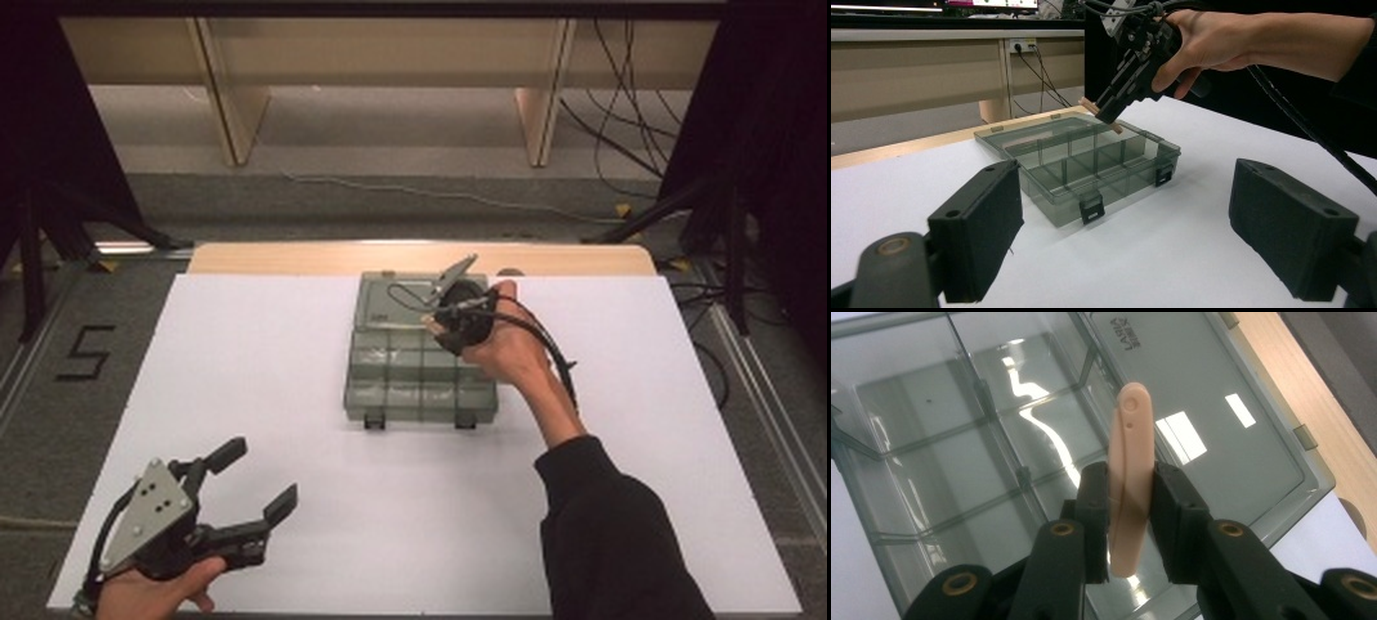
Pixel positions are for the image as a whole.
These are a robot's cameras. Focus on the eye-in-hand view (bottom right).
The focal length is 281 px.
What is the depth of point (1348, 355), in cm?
132.7
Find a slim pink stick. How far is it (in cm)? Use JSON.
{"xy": [1128, 472], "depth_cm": 8.6}
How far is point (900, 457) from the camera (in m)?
0.155
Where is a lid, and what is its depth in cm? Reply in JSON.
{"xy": [1210, 409], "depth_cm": 20.9}
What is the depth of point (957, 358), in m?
0.174
